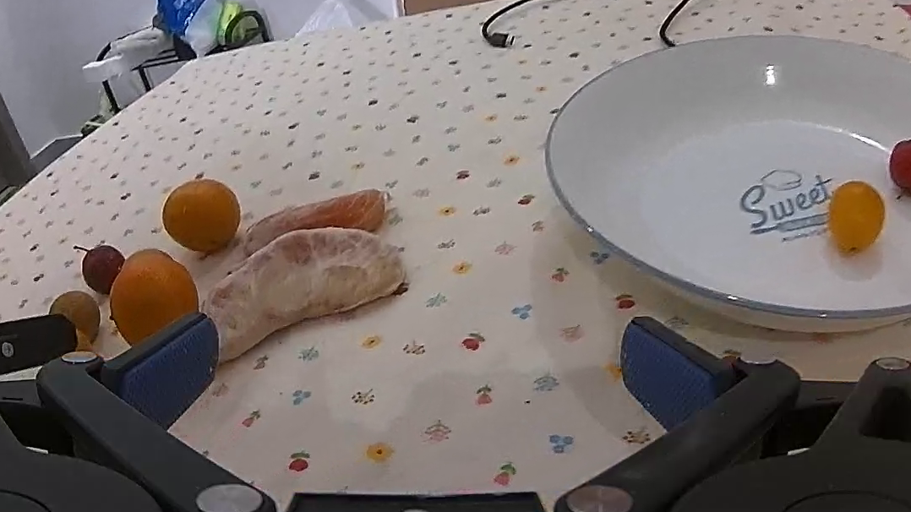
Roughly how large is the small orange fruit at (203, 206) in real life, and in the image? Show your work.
True size ≈ 3.7 cm
Edges: (192, 250), (210, 179)
Size in pixels = √((210 - 192)² + (250 - 179)²) = 73 px
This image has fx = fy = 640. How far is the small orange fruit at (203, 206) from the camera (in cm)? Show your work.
Distance from the camera = focal length × true size / size in pixels = 640 × 3.7 / 73 = 32.4 cm
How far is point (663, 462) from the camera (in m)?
0.064
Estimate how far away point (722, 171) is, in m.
0.260
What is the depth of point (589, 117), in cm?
27.4
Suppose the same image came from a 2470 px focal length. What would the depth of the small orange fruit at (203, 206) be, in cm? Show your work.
Distance from the camera = focal length × true size / size in pixels = 2470 × 3.7 / 73 = 125.2 cm
